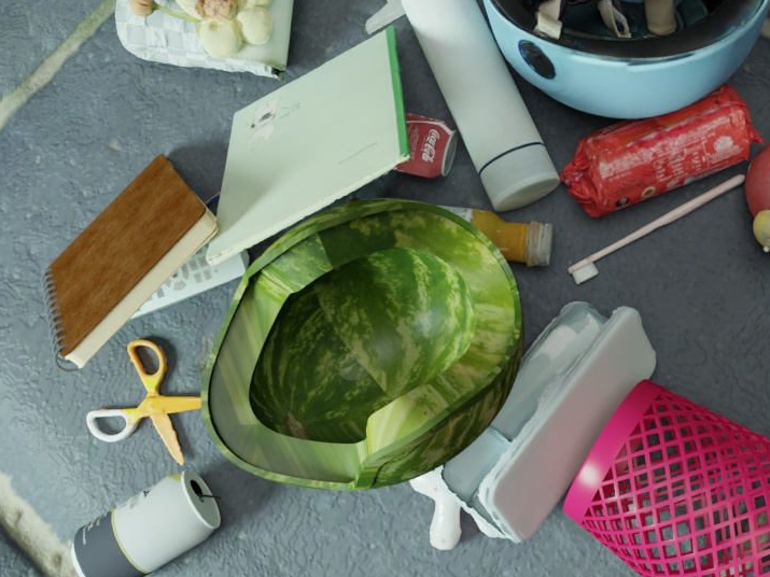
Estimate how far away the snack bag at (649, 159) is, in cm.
87.2
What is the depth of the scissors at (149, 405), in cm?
90.6
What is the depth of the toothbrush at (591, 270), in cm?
89.1
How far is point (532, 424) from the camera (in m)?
0.75
